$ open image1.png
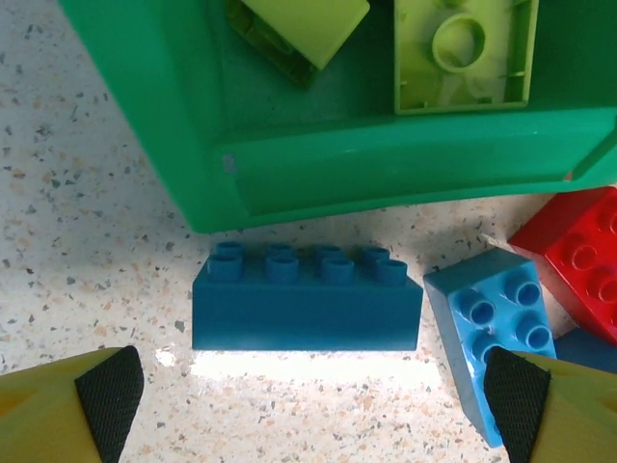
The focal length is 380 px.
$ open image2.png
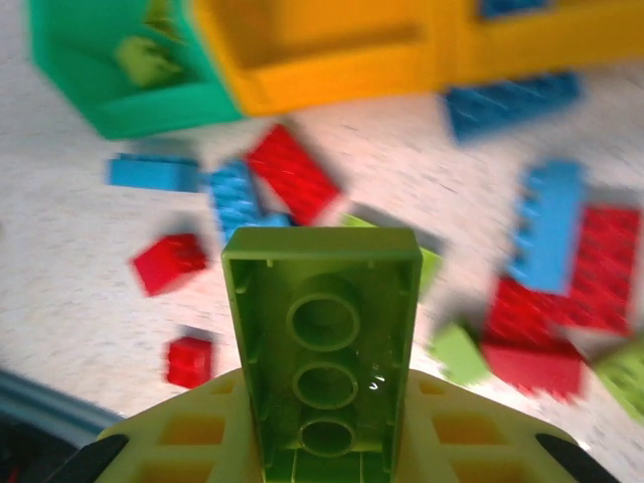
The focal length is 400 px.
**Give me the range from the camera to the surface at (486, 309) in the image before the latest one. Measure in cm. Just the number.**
12.0

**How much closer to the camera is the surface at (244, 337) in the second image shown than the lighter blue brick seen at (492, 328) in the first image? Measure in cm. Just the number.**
5.4

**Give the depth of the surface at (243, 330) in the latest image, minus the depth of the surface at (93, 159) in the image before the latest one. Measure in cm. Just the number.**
-4.9

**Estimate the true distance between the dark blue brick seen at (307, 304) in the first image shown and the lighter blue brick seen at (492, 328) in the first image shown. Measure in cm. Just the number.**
6.6

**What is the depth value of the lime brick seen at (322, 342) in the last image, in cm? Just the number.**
7.2

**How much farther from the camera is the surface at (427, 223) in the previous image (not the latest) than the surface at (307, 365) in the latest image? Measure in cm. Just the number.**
6.1

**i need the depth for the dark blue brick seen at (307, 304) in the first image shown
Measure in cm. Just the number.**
10.2

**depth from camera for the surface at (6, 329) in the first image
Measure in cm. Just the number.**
12.5

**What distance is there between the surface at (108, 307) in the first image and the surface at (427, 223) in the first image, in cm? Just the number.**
11.5

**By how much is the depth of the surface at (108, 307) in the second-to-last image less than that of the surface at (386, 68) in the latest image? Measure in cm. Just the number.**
7.7

